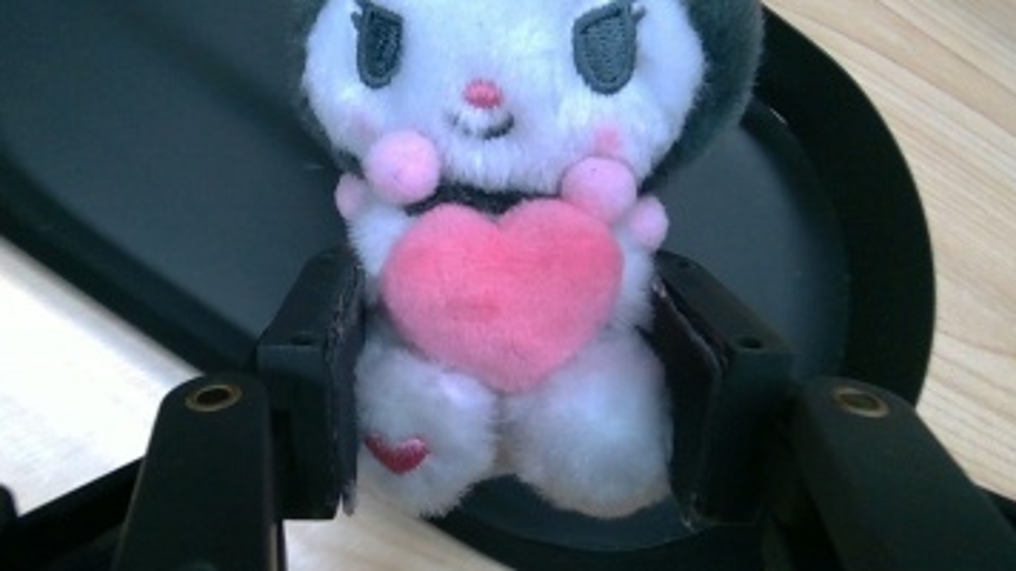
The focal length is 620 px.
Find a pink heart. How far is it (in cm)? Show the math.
Location: (500, 289)
Endpoints: (407, 234), (599, 330)
Apparent size = sqrt((599 - 407)^2 + (330 - 234)^2) = 215 px
Actual size: about 2.4 cm
Depth = focal length * actual size / apparent size = 620 * 2.4 / 215 = 6.9 cm
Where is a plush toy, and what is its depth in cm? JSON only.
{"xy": [529, 58], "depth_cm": 6.6}
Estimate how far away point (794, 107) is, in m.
0.178
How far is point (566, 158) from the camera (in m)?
0.069
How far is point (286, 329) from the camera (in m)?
0.074
